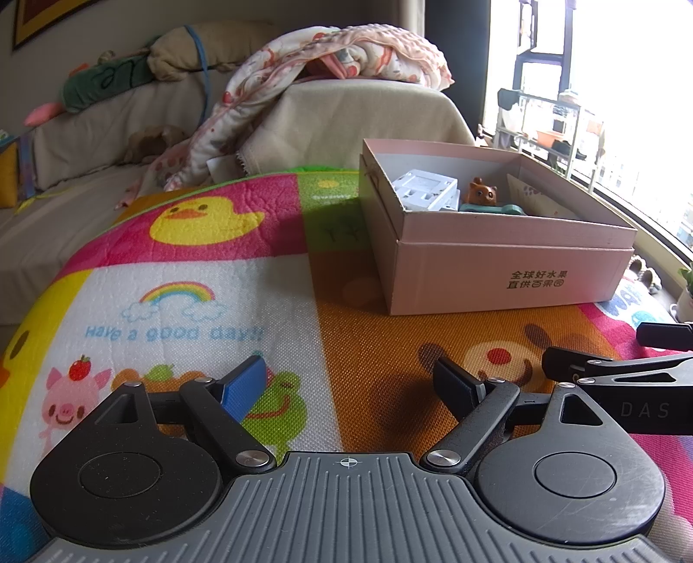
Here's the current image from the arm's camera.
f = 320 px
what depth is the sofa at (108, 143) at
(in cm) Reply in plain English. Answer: Around 81.9 centimetres.
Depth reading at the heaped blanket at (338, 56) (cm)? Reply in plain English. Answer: Approximately 38.8 centimetres.
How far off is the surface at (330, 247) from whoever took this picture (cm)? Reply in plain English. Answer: It's roughly 25.9 centimetres from the lens.
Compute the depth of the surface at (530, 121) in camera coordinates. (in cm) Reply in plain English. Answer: Depth: 210.3 centimetres.
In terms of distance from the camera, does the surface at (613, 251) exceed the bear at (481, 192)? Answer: No
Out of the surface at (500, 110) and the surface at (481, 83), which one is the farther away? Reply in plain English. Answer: The surface at (500, 110) is the more distant one.
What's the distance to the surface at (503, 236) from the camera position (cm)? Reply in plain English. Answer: 16.5 centimetres or so.
